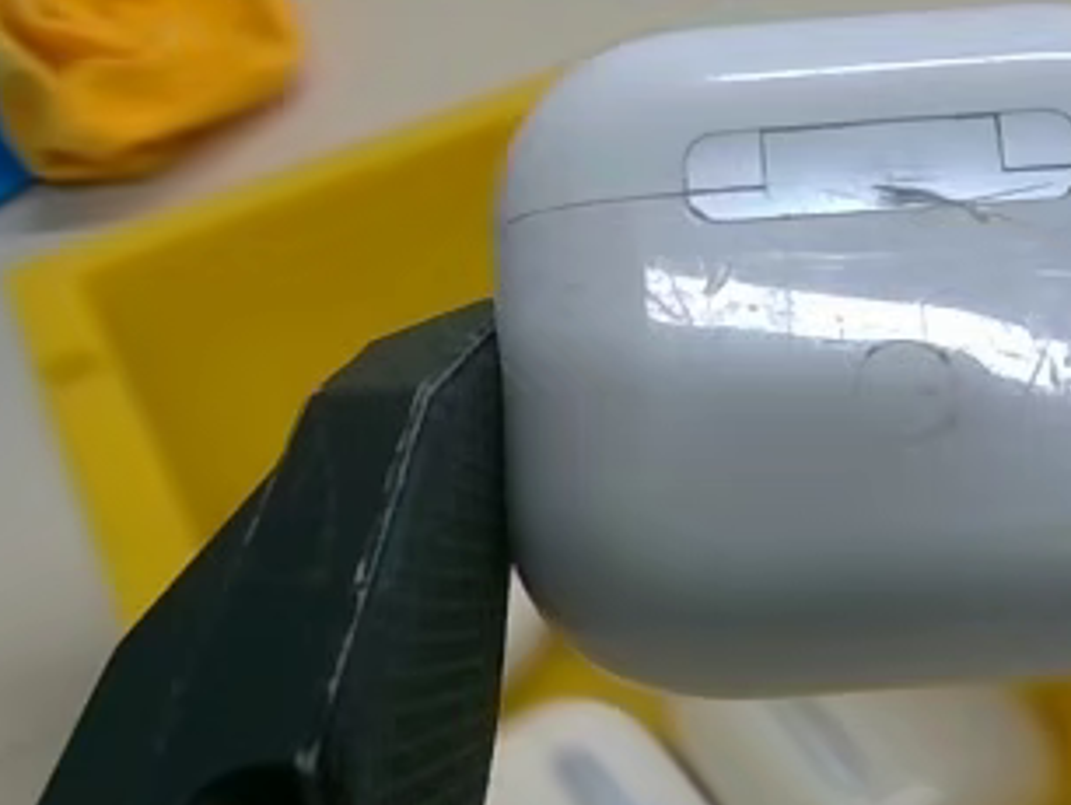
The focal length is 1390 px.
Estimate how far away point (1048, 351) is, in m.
0.085
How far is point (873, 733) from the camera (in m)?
0.195
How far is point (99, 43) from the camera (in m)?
0.405
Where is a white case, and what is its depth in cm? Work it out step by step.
Location: (897, 365)
Edge pixels: (872, 20), (917, 680)
Size in pixels = sqrt((917 - 872)**2 + (680 - 20)**2) = 662 px
Physical size ~ 4.4 cm
Distance = focal length * physical size / size in pixels = 1390 * 4.4 / 662 = 9.2 cm
